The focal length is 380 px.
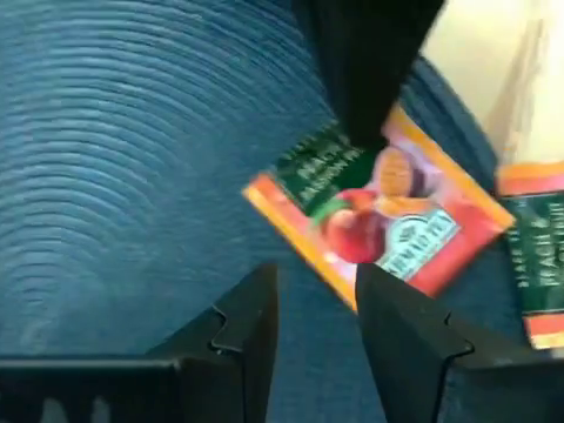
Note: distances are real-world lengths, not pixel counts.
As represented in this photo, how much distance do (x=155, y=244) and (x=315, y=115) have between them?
83mm

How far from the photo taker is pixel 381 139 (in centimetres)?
14.7

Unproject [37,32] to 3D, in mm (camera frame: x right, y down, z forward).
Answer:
(-114, -83, 178)

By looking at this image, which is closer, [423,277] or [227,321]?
[227,321]

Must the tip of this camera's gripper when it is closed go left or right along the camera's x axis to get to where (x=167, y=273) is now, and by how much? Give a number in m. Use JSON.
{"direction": "left", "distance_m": 0.057}

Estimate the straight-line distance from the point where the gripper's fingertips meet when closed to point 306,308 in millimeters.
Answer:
36

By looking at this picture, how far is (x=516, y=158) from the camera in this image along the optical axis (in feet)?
0.48

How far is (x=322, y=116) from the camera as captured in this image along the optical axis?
0.511 ft

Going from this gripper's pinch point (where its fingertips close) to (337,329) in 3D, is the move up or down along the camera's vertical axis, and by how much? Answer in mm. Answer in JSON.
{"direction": "down", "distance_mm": 23}

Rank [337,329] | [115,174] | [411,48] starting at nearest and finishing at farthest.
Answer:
1. [411,48]
2. [337,329]
3. [115,174]

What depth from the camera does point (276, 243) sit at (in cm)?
14.7

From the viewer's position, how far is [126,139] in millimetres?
163

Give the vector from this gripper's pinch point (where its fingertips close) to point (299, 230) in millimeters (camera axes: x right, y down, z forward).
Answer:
(-6, -13, 35)

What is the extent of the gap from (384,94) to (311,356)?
0.10m

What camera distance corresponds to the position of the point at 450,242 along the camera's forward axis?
13.7 cm

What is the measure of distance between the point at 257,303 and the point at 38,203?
131mm

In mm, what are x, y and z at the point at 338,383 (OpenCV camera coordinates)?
(20, 62, 135)

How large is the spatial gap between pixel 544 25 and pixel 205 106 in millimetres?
147

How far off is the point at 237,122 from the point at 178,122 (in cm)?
2.6

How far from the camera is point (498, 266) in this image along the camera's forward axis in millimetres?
136

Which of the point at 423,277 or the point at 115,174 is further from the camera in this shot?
the point at 115,174

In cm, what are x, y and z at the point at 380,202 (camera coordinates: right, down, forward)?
(3.7, -0.3, 14.2)

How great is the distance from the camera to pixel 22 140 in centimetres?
16.7

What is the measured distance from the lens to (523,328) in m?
0.13

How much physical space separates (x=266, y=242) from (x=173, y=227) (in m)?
0.04

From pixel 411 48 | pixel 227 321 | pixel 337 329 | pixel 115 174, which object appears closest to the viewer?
pixel 227 321
